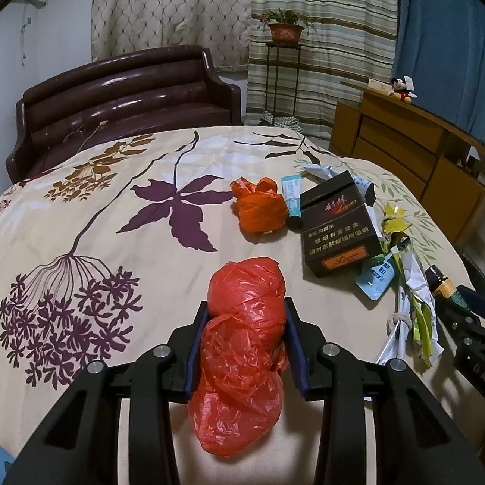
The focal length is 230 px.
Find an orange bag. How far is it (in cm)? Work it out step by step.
Location: (261, 207)
Edge pixels: (237, 208), (282, 197)
Size in the image = √((282 − 237)² + (208 − 197)²) = 46 px
Real size ≈ 3.8 cm
Depth = focal length × real size / size in the image = 230 × 3.8 / 46 = 19.0 cm
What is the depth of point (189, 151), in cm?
33.5
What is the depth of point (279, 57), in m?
1.462
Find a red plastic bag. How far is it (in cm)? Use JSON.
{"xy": [234, 406], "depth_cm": 6.6}
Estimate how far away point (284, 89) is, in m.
1.701
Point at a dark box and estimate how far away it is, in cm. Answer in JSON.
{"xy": [338, 231], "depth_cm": 15.4}
